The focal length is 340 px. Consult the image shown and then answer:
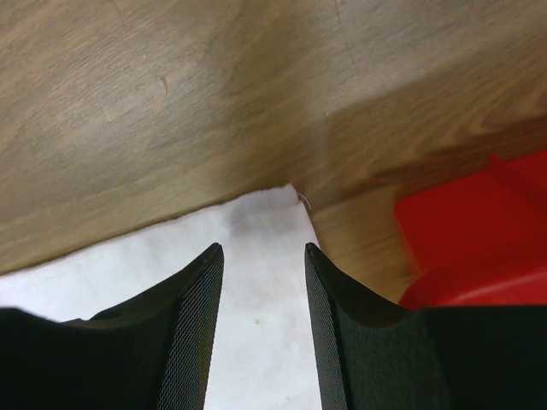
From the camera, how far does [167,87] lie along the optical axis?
0.135 metres

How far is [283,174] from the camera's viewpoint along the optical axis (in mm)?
155

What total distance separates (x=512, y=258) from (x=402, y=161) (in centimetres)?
7.2

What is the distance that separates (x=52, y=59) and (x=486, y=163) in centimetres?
18.9

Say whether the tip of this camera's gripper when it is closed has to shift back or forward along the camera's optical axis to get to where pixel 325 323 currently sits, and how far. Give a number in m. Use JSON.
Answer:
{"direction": "back", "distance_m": 0.060}

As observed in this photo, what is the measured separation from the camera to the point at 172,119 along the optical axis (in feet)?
0.464

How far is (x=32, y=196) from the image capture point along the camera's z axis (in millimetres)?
160

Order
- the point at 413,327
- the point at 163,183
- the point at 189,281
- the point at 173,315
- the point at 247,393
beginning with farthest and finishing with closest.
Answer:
the point at 247,393 → the point at 163,183 → the point at 189,281 → the point at 173,315 → the point at 413,327

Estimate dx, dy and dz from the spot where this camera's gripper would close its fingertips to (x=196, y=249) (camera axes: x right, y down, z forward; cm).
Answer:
(-3.6, 0.3, 2.7)

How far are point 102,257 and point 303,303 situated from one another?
0.114 meters

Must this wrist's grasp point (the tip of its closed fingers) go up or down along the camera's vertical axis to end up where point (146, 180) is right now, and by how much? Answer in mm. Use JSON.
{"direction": "up", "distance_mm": 32}

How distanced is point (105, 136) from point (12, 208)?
6.7 cm

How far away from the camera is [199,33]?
12.5 centimetres

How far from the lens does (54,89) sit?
13.5cm

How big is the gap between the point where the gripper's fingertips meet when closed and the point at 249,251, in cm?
2.9

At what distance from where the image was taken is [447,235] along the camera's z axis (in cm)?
12.4

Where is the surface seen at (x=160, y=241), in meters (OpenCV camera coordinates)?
(-0.060, 0.018, 0.173)

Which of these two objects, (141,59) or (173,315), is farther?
(141,59)

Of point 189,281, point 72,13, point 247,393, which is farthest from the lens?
point 247,393

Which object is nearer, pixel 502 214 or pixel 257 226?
pixel 502 214

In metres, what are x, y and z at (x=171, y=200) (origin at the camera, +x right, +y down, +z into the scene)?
(-0.050, -0.003, 0.161)

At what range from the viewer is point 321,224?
0.168 metres

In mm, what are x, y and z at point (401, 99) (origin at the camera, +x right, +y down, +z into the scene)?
(52, -44, 138)

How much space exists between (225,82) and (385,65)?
0.064 meters

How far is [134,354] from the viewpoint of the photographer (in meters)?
0.059

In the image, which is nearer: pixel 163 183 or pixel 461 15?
pixel 461 15

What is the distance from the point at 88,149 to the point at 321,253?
0.366ft
